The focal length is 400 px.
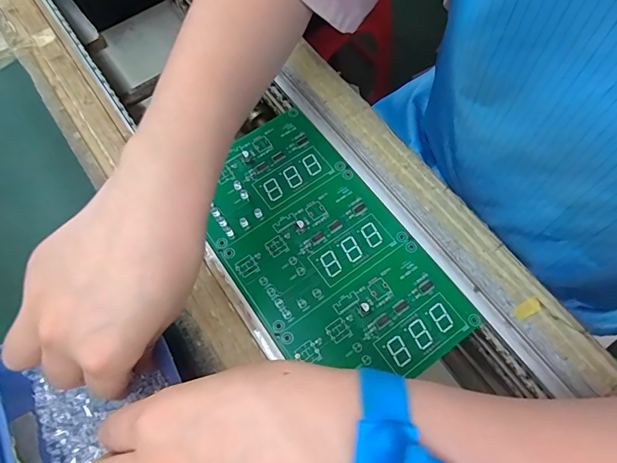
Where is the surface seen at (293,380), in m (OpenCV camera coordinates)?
(-0.007, 0.064, 0.173)

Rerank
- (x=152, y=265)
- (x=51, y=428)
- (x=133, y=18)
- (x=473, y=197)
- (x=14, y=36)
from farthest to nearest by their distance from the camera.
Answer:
(x=133, y=18)
(x=14, y=36)
(x=473, y=197)
(x=51, y=428)
(x=152, y=265)

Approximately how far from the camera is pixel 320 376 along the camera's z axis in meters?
0.175

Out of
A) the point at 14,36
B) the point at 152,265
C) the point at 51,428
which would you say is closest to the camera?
the point at 152,265

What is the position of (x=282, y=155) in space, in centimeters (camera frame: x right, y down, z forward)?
(-2.2, -6.3, 33.5)

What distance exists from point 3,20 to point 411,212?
0.420m

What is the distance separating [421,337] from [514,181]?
0.417 feet

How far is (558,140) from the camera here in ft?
0.764

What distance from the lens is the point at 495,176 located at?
0.964 feet

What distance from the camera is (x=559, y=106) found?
22.1 centimetres

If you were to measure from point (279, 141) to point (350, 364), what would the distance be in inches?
7.43

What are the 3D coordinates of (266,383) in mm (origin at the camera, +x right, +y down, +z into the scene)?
(-18, 65, 173)

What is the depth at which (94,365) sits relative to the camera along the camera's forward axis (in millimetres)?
181

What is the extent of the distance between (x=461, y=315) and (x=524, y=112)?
0.453 feet

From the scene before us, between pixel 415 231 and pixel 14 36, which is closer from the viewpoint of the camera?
pixel 415 231

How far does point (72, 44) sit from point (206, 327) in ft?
1.001

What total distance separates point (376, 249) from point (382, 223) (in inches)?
0.88

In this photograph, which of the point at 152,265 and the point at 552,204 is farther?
the point at 552,204

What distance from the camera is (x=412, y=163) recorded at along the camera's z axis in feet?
1.037

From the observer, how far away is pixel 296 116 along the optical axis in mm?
350

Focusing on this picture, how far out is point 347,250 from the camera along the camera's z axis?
11.90 inches

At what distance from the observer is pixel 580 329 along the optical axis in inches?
10.42

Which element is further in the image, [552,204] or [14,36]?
[14,36]
